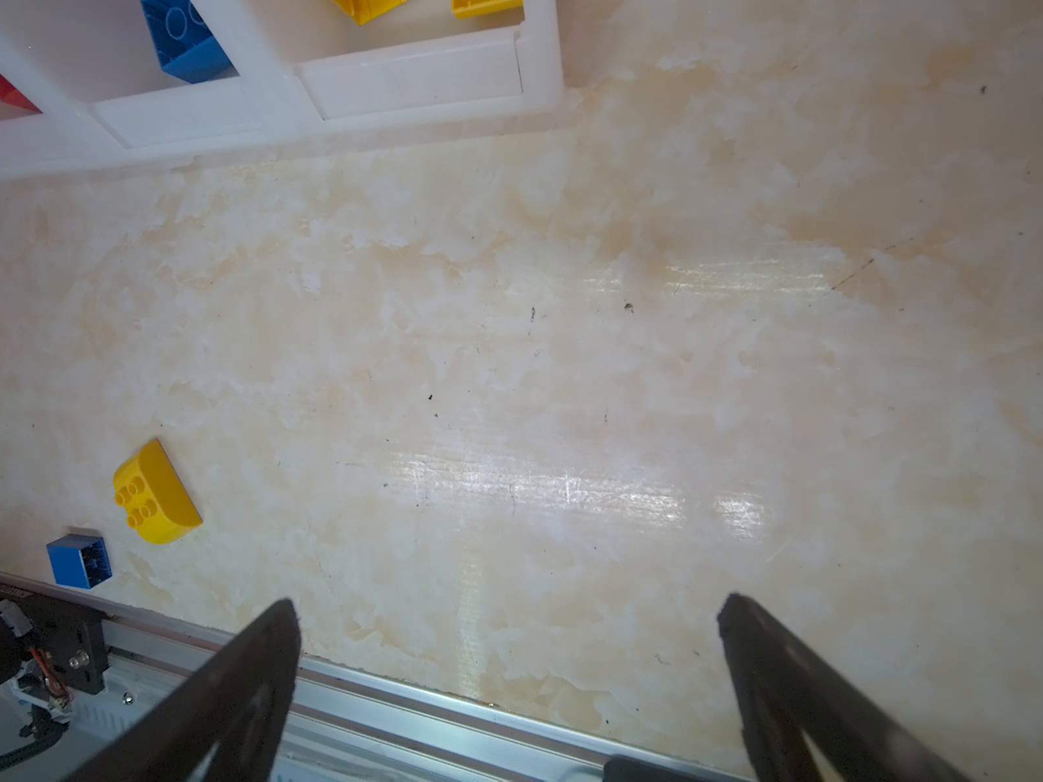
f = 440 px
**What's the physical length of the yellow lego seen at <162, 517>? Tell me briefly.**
Around 2.3 in, longest side.

